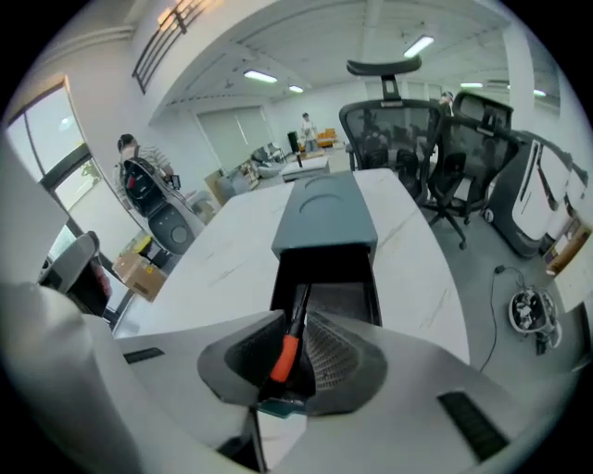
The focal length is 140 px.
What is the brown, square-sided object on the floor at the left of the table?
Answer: It is a cardboard box.
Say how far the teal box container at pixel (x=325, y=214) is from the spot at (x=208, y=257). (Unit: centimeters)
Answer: Somewhere around 34.3 cm.
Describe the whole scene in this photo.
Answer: A gripper holds a tool with a black and orange-red body over a white marbled table, at the open end of a grey-teal box. Black mesh office chairs stand to the right, and a cardboard box sits on the floor to the left. People can be seen in the background of a bright room with white walls and ceiling lights.
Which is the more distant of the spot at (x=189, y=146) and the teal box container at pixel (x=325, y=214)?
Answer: Farther: the spot at (x=189, y=146)
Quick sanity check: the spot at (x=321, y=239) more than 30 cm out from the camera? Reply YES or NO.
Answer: NO.
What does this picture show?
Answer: It shows a gripper holding a black and orange-red object at an open grey-teal box on a white table in an office-like room.
